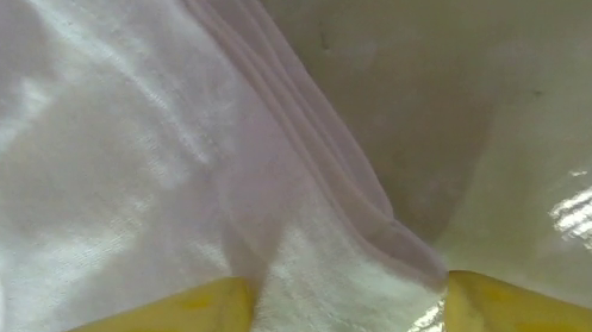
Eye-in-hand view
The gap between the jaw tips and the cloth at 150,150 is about 56 mm.
